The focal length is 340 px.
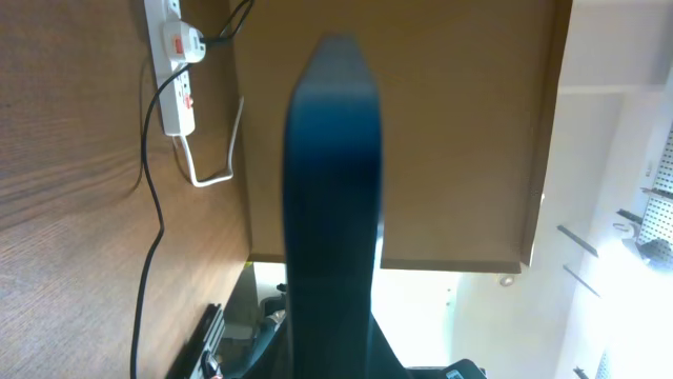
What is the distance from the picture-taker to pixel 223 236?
74.2 centimetres

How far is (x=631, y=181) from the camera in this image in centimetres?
211.8

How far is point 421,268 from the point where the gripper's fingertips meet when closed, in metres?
0.919

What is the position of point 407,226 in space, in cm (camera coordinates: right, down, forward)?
(19.1, 9.9, 93.3)

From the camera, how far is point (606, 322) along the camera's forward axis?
2385 mm

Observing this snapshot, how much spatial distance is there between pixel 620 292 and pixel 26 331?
9.666ft

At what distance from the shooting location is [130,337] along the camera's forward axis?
40.2 centimetres

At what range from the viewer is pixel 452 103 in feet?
2.686

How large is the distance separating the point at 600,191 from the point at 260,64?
259.2 cm

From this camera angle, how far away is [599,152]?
7.629 ft

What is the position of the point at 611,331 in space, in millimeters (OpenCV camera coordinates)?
(1905, 976, 2348)

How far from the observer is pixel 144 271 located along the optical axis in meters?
0.434

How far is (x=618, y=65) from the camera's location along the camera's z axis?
1.953 meters

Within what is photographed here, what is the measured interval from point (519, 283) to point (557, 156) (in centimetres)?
105.8

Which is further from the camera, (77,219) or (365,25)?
(365,25)

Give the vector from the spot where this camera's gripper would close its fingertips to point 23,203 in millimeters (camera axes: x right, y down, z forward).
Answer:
(-247, -23, 172)

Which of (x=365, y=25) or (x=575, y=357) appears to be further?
(x=575, y=357)

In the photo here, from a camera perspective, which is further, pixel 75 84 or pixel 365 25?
pixel 365 25

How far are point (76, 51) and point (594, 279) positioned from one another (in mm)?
3140

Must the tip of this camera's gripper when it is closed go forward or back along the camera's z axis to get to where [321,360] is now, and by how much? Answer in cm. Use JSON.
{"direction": "back", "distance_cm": 3.2}

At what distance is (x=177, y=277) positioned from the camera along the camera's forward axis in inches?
20.59

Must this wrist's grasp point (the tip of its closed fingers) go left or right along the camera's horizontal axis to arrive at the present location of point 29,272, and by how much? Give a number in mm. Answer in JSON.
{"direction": "left", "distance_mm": 247}

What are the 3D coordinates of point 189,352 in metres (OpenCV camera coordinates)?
(-0.243, 0.267, 0.559)

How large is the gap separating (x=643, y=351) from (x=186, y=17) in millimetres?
2934

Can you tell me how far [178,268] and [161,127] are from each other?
0.706 ft

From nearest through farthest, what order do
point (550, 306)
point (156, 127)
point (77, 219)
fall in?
1. point (77, 219)
2. point (156, 127)
3. point (550, 306)

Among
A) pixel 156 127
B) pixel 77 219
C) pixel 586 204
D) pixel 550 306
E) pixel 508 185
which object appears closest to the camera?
pixel 77 219
